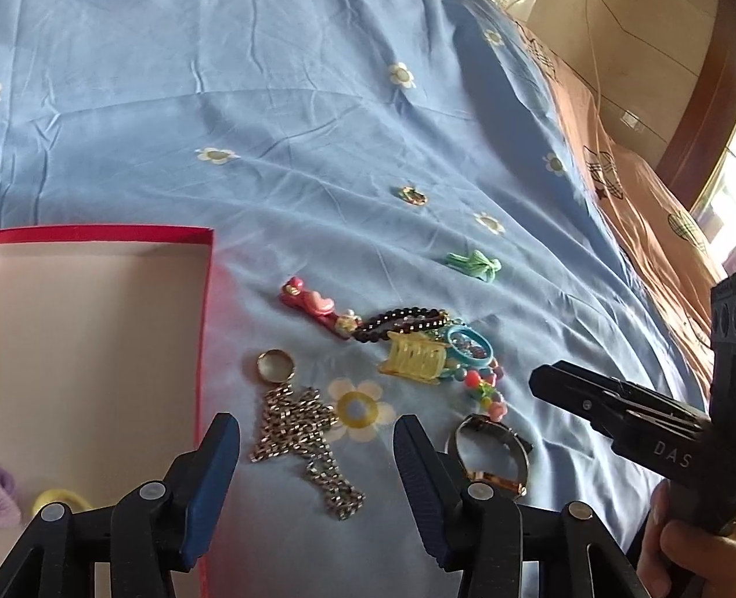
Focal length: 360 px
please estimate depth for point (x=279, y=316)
236 mm
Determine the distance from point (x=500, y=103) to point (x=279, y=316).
607 mm
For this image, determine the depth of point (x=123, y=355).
176 mm
